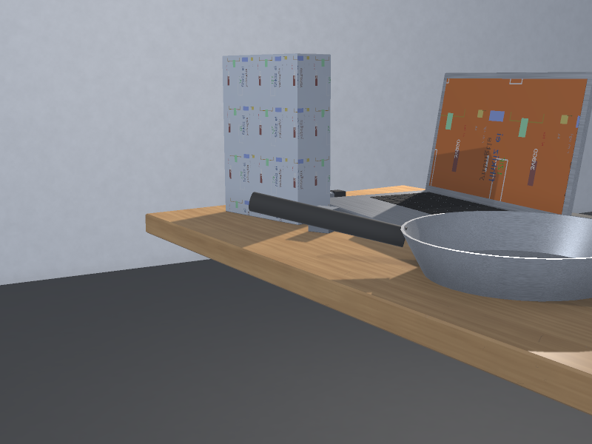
Question: is the pan near column 473, row 238 nearer to camera compared to the box near column 277, row 129
Answer: Yes.

Question: Of the spot at column 485, row 357 and the laptop near column 496, row 148, which lies nearer to the camera?
Answer: The spot at column 485, row 357.

Question: What's the spatial distance between the laptop near column 496, row 148 and the pan near column 473, row 238?
Answer: 11.4 inches.

Question: What is the distance between the camera and the spot at column 292, row 154?
Answer: 40.6 inches.

Question: The spot at column 17, row 400 is how far from the camera?
Answer: 100.0 inches.

Question: So how far is the box near column 277, row 129 from the spot at column 292, row 154?
Answer: 1.8 inches.

